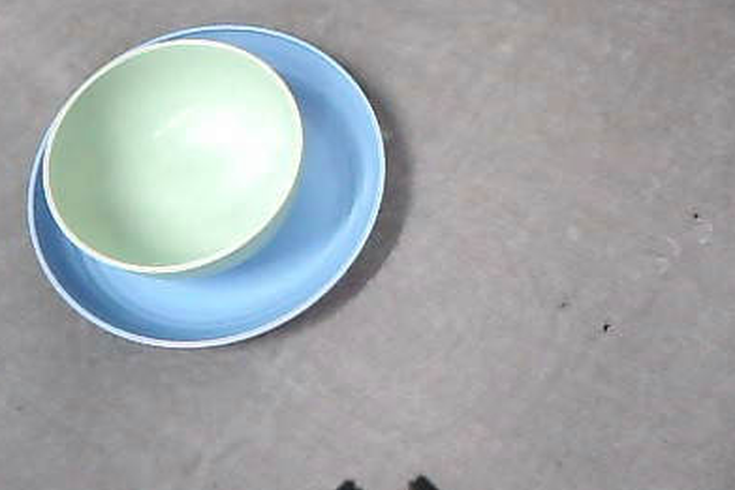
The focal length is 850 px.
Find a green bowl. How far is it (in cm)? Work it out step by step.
Location: (172, 149)
Opposite edges: (172, 42), (172, 273)
Span in the image = 273 − 42 = 231 px
True span ≈ 12.5 cm
Depth = focal length × true span / span in the image = 850 × 12.5 / 231 = 46.0 cm
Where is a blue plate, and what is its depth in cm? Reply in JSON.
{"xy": [175, 312], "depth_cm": 46.3}
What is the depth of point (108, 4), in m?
0.555
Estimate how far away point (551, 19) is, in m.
0.516
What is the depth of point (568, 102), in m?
0.494
